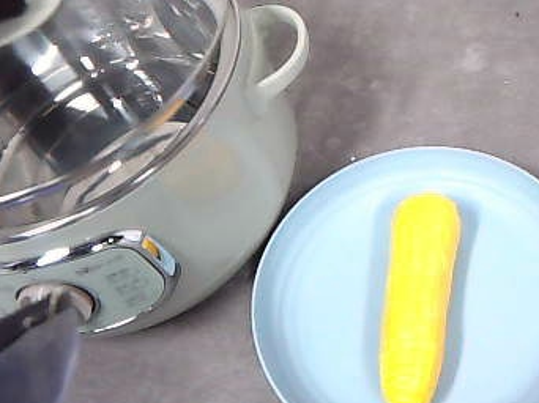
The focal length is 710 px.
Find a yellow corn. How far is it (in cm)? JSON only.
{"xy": [426, 221], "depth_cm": 41.9}
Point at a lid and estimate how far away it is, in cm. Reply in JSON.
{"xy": [16, 120], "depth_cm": 49.4}
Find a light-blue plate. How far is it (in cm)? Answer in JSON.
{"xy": [509, 372], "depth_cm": 39.2}
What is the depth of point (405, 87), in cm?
53.8
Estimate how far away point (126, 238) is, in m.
0.363
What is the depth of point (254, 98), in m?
0.406
